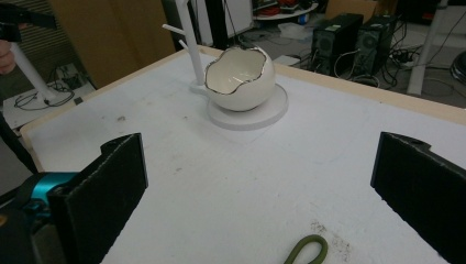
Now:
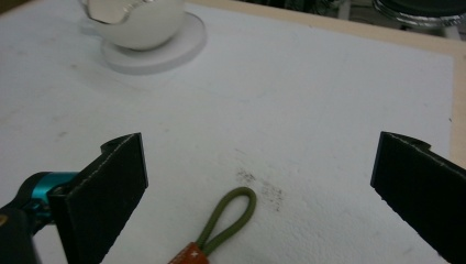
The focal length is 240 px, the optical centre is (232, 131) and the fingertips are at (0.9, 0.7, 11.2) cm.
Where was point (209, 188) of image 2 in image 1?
[288, 231]
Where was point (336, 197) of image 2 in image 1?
[400, 260]
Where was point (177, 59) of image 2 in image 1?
[265, 121]
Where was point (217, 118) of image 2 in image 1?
[295, 174]
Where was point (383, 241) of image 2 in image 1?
out of view
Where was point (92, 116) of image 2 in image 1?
[199, 158]
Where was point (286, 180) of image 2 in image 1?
[353, 237]
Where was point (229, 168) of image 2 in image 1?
[304, 218]
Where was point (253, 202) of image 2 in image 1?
[324, 249]
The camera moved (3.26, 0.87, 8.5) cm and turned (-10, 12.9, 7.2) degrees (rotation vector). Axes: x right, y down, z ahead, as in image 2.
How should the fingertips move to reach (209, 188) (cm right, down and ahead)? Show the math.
Same point in image 1: (288, 231)
Lens distortion: small
Without the rotation = (288, 231) rotated by (10, -12.9, -7.2) degrees = (240, 179)
Shift in x = 240 - 209 = 31 px
Pixels from centre = 240 - 232 = 8 px
Depth = (focal length · move right - pixels from centre · move ahead) / shift = (240 · 3.26 - 8 · 8.5) / 31 = (782.4 - 68) / 31 = 714.4 / 31 = 23.0 cm
Right of the camera = (x - centre x) · depth / focal length = (209 - 232) · 23.0 / 240 = -2.2 cm
Down from the camera = (y - centre y) · depth / focal length = (188 - 131) · 23.0 / 240 = 5.5 cm
Offset = (right, down, depth) - fingertips = (-2.2, 5.5, 23.0) - (0.9, 0.7, 11.2) = (-3.1, 4.8, 11.8) cm
Between the fingers? no
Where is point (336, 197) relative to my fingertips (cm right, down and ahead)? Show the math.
Same point in image 1: (400, 260)
Lens distortion: small, but there's too little parallax to triangulate reliably
Depth ≈ 20.7 cm
Right of the camera = (x - centre x) · depth / focal length = (336 - 232) · 20.7 / 240 = 9.0 cm
Down from the camera = (y - centre y) · depth / focal length = (197 - 131) · 20.7 / 240 = 5.7 cm
Offset = (right, down, depth) - fingertips = (9.0, 5.7, 20.7) - (0.9, 0.7, 11.2) = (8.1, 5.0, 9.5) cm
Between the fingers? no
